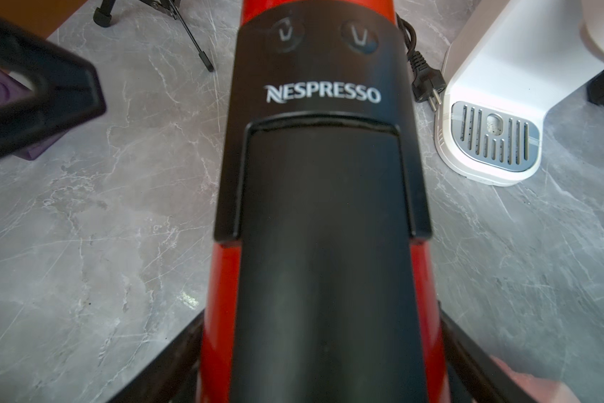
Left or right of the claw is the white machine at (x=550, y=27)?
right
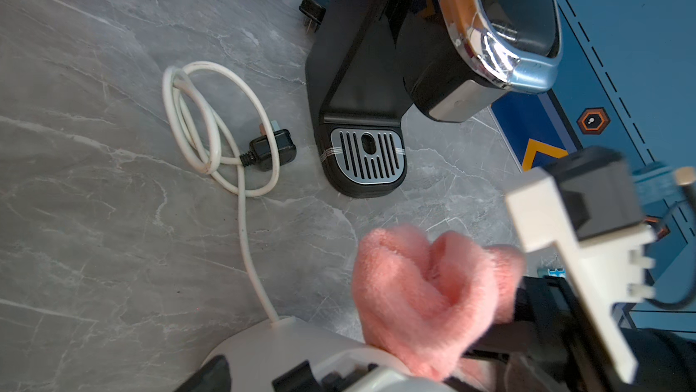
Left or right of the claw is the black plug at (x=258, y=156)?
left
